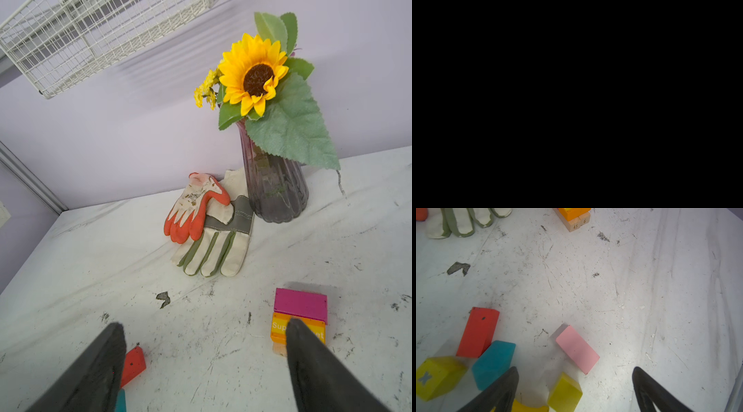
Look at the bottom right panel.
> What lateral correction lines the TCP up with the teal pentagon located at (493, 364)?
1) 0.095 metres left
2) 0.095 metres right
1
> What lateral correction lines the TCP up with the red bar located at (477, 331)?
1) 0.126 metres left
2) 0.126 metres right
1
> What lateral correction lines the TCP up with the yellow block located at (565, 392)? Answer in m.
0.011 metres left
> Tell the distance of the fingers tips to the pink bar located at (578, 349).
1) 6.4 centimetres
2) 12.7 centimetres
1
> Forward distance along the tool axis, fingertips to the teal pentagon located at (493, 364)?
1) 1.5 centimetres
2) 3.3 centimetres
2
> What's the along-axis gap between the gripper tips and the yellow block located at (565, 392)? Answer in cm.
1.5 centimetres
